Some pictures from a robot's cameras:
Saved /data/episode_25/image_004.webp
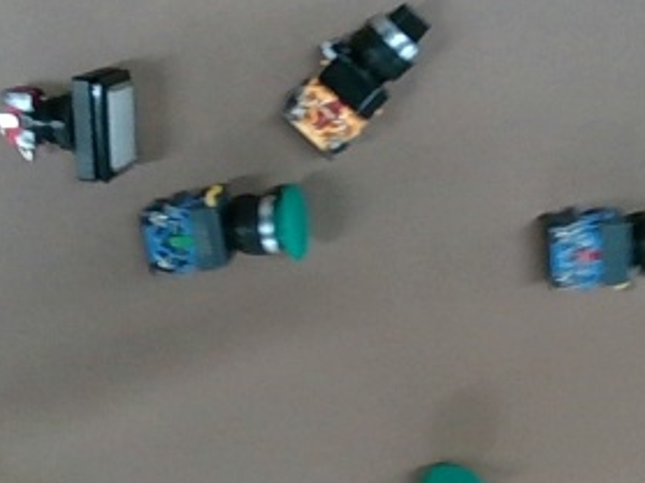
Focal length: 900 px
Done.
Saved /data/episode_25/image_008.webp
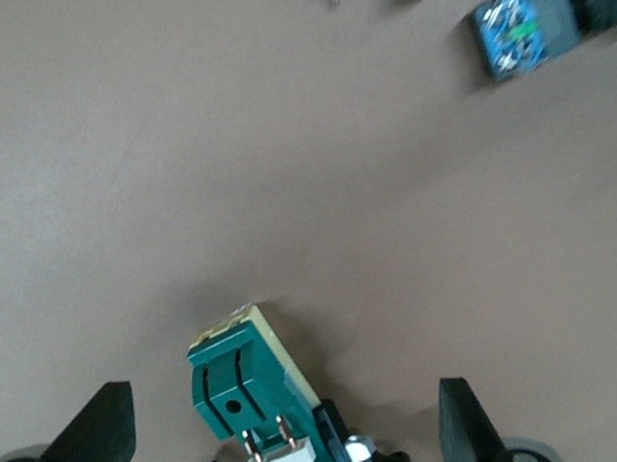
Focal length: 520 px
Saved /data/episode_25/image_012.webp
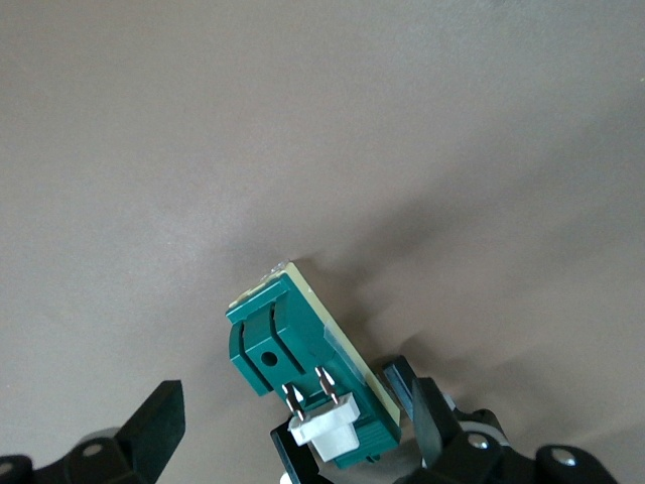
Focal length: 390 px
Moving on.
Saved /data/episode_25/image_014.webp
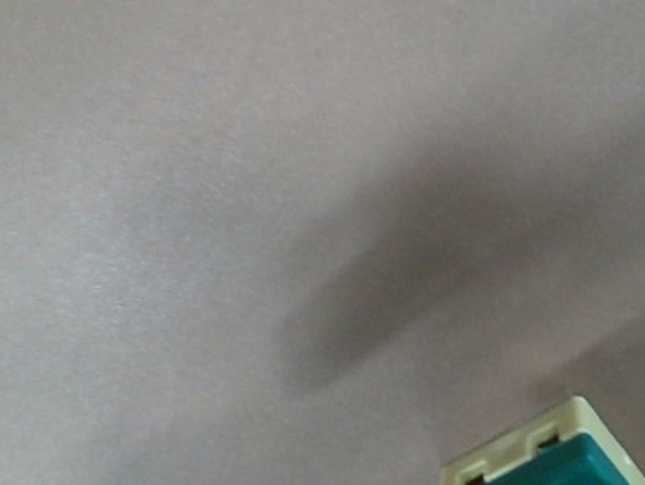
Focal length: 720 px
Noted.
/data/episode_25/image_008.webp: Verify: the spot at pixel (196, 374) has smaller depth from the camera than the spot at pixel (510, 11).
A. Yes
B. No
B

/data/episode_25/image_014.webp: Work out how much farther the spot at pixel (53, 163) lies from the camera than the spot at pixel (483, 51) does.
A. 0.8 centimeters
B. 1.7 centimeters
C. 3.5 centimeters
C

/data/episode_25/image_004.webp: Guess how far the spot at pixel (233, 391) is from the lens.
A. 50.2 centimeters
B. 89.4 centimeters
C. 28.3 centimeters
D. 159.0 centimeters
A

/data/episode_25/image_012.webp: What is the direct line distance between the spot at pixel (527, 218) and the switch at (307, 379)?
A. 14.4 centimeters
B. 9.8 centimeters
A

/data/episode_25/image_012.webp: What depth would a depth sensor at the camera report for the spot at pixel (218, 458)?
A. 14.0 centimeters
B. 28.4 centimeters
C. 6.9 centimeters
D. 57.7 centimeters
B

